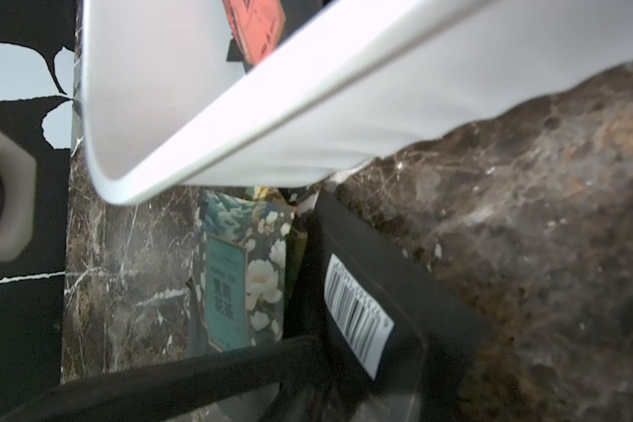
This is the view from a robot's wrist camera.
What's the left-right, up-down, front-back correction to get the jaws on the green label? Answer: Left by 5.9 cm, up by 0.7 cm and forward by 5.5 cm
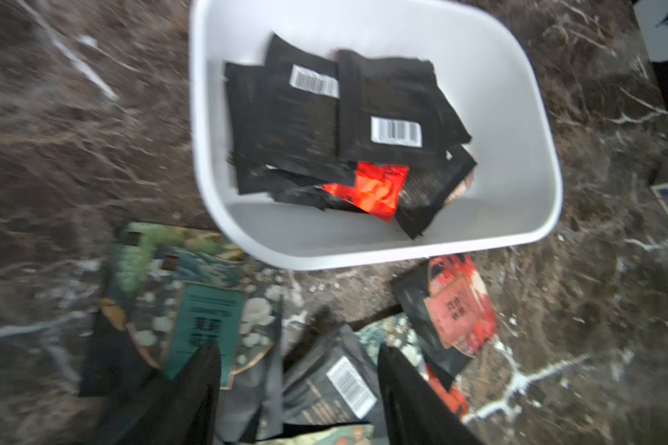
What's the left-right, up-down, front-back correction to get the jaws on the black barcode sachet at (x=342, y=373)? Answer: Right by 2.5 cm, down by 7.6 cm and forward by 4.3 cm
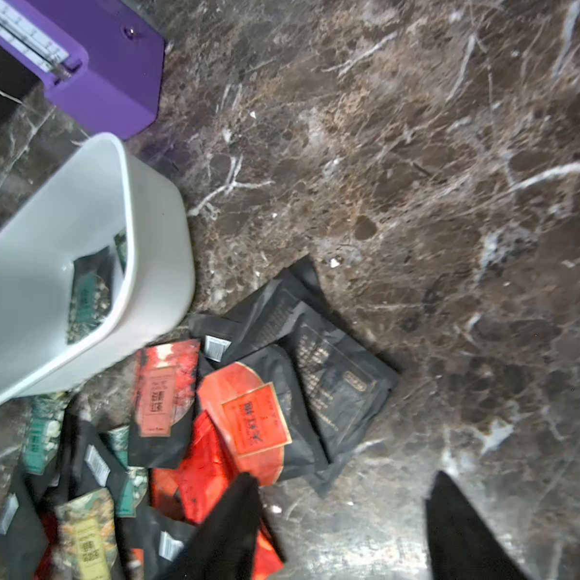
What's the left-right, up-down, front-back correction to get the jaws on the white storage box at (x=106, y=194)? Answer: Left by 21.4 cm, up by 3.4 cm and forward by 24.2 cm
